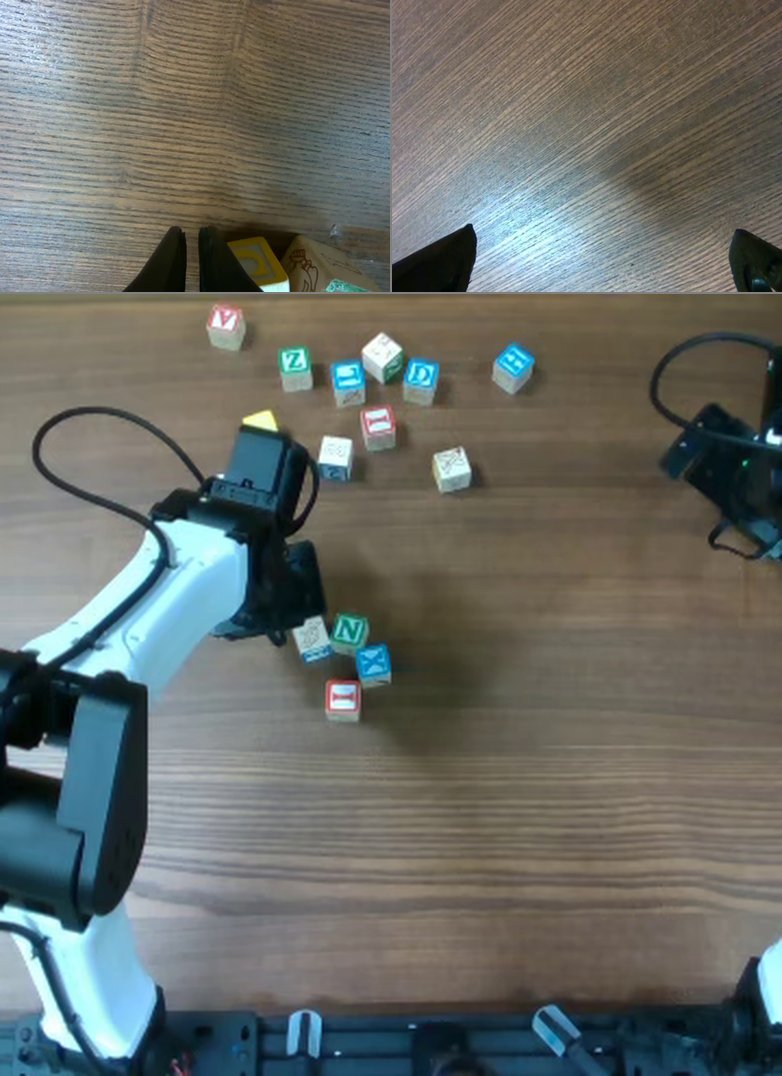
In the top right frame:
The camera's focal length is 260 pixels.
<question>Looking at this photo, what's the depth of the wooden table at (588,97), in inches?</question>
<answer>6</answer>
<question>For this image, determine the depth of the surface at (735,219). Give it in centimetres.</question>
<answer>12</answer>
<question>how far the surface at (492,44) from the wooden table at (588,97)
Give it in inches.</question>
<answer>3</answer>
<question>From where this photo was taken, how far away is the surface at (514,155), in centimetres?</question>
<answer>17</answer>
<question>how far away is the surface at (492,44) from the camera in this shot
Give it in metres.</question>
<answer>0.17</answer>
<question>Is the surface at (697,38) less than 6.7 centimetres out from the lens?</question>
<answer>No</answer>
